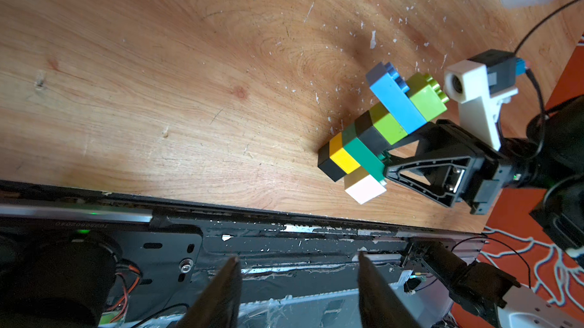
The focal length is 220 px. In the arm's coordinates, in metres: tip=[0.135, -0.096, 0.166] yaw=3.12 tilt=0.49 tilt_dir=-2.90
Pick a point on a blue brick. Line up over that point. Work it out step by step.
Blue brick: pixel (389, 87)
Where the gripper would land: (228, 149)
Gap right in the picture ≈ 0.129 m
Gap up in the picture ≈ 0.060 m
Picture right, in the arm's axes = (cos(yaw), sin(yaw)) = (cos(3.12), sin(3.12)) = (-1.000, 0.022)
Picture up, in the arm's axes = (-sin(yaw), cos(yaw)) = (-0.022, -1.000)
Move = gap right × picture right + gap up × picture up = 0.129 × (-1.000, 0.022) + 0.060 × (-0.022, -1.000) = (-0.130, -0.057) m
Goal = tip + move = (0.135, -0.096) + (-0.130, -0.057) = (0.005, -0.153) m
Distance to move = √((-0.130)² + (-0.057)²) = 0.142 m
Lined up already (within 0.02 m)? 0.142 ≥ 0.02, so no
